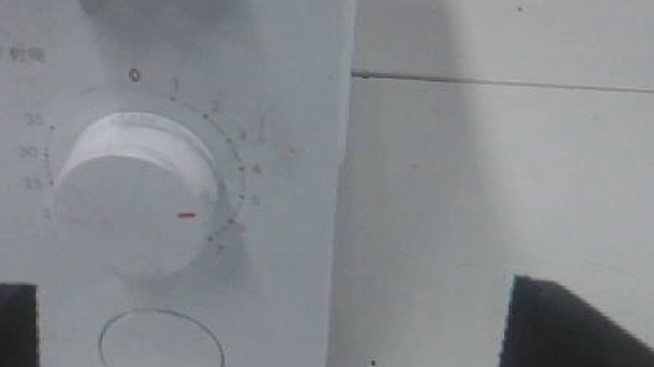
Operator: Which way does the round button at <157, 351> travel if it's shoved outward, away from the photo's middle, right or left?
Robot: left
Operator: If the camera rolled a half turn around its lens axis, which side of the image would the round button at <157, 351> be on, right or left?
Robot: right
